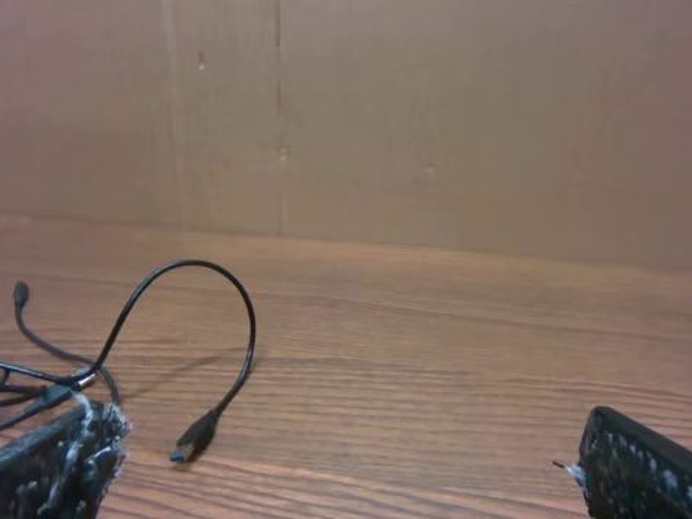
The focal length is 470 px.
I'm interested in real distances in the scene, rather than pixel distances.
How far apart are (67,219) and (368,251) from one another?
0.449 metres

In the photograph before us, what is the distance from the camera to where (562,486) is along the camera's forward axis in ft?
0.973

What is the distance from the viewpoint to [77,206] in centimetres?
68.7

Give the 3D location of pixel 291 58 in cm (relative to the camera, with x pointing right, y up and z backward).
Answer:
(-6.5, 24.1, -56.1)

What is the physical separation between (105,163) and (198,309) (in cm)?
31.2

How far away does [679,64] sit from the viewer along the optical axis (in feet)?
1.643

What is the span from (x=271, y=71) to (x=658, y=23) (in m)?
0.434

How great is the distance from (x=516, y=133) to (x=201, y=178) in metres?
0.413

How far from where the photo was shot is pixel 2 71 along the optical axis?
0.619 meters

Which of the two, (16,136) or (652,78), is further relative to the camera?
(16,136)

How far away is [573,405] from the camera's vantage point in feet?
1.191

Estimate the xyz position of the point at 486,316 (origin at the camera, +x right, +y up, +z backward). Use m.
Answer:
(0.145, -0.059, -0.478)

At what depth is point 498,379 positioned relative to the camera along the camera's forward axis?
390mm

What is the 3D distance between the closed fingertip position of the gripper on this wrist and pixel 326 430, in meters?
0.259

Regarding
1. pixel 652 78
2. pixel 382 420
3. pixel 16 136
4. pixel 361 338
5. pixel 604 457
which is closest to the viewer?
pixel 604 457

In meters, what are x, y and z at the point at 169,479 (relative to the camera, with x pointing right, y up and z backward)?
(-0.112, -0.140, -0.298)

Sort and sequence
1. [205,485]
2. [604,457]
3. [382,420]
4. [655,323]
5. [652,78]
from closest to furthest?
[604,457] < [205,485] < [382,420] < [655,323] < [652,78]

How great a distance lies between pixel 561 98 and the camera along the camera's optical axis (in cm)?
53.4

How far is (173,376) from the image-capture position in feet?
1.268

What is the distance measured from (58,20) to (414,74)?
44.6 centimetres

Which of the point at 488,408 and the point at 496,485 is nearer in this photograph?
the point at 496,485

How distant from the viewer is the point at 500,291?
0.527 m

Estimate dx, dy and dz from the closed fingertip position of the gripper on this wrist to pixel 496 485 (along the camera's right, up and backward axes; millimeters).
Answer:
(95, -111, -203)

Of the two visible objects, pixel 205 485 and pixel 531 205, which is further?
pixel 531 205

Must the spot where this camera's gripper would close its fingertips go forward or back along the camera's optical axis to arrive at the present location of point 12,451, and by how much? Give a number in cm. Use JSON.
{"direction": "back", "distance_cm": 2.3}

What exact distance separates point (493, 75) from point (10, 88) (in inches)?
24.63

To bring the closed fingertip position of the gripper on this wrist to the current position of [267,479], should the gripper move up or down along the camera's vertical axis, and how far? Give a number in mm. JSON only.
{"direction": "down", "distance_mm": 106}
